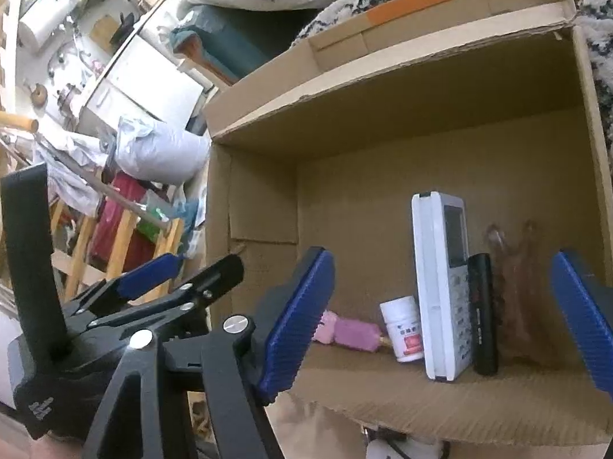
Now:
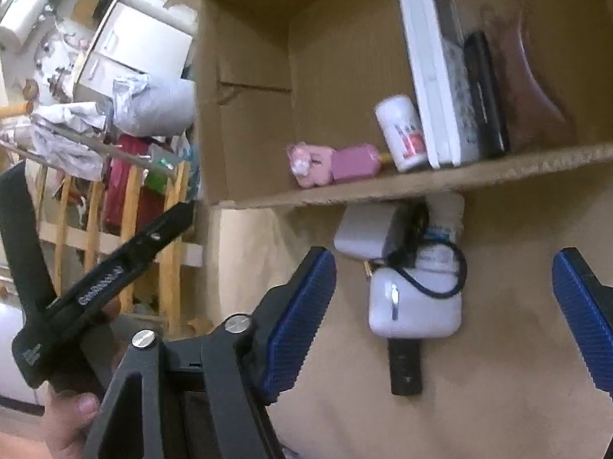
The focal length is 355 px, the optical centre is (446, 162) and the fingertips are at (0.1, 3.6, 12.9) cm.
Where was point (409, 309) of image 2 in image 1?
out of view
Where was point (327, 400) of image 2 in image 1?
out of view
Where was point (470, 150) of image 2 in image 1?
[463, 365]
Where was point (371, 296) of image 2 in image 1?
out of view
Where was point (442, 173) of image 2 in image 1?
[436, 386]
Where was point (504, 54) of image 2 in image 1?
[504, 279]
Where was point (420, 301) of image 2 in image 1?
out of view
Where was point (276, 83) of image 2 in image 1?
[283, 236]
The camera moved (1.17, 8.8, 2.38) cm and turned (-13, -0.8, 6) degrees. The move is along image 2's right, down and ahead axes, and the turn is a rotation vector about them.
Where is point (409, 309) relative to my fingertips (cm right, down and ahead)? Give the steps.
Same point in image 1: out of view, so can't triangulate
Estimated depth: about 19.0 cm
Right of the camera: about -2.1 cm
Down from the camera: about 8.4 cm
From the fingertips = (right, down, depth) - fingertips = (-2.1, 8.4, 19.0) - (0.1, 3.6, 12.9) = (-2.2, 4.8, 6.1) cm
Between the fingers? no
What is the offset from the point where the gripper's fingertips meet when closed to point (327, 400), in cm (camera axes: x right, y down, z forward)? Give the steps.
Same point in image 1: out of view, so can't triangulate
Estimated depth: about 23.0 cm
Right of the camera: about -9.7 cm
Down from the camera: about 19.5 cm
From the fingertips = (right, down, depth) - fingertips = (-9.7, 19.5, 23.0) - (0.1, 3.6, 12.9) = (-9.8, 15.9, 10.1) cm
Between the fingers? no
